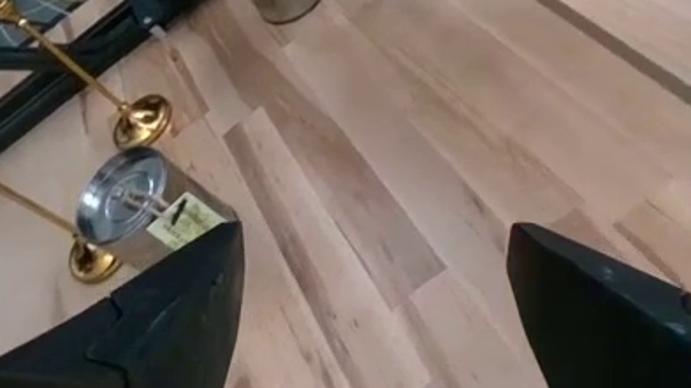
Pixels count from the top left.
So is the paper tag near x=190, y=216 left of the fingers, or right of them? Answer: left
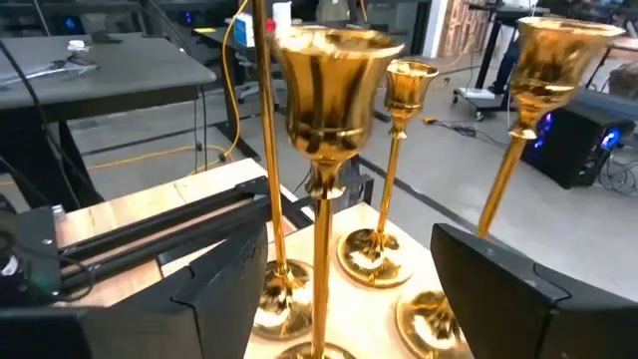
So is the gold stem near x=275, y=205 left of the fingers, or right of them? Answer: left
